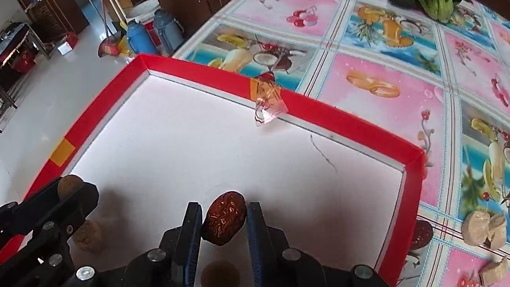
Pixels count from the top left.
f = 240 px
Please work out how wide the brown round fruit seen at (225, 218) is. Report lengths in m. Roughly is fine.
0.02 metres
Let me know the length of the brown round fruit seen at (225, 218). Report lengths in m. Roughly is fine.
0.03 metres
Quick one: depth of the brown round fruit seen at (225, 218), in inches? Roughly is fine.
5 inches
